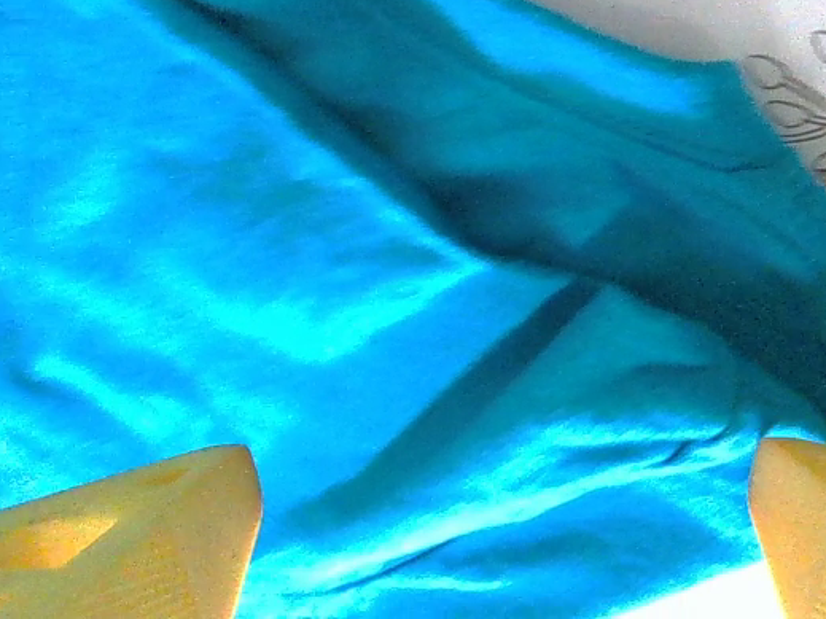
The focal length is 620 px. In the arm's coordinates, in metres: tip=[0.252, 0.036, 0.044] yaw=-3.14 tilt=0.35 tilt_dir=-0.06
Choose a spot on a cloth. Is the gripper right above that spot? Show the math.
Cloth: at (502, 277)
Where the gripper would land: (545, 386)
Offset right in the picture ~ -0.011 m
Offset up in the picture ~ 0.017 m
Picture right, in the arm's axes = (cos(yaw), sin(yaw)) = (cos(-3.14), sin(-3.14)) = (-1.000, -0.002)
Picture up, in the arm's axes = (-sin(yaw), cos(yaw)) = (0.002, -1.000)
Move = offset right * picture right + offset up * picture up = -0.011 * (-1.000, -0.002) + 0.017 * (0.002, -1.000) = (0.011, -0.017) m
New position = tip + move = (0.252, 0.036) + (0.011, -0.017) = (0.263, 0.019) m
Length of the move = sqrt(0.011**2 + (-0.017)**2) = 0.02025 m
Lined up (within 0.02 m)? 0.02025 >= 0.02, so no
